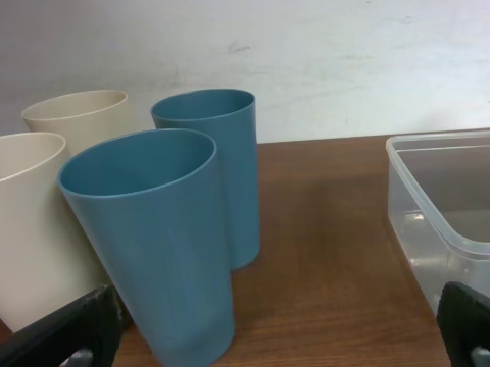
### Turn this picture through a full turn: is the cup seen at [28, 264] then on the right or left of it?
left

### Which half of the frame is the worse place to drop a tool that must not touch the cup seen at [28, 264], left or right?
left

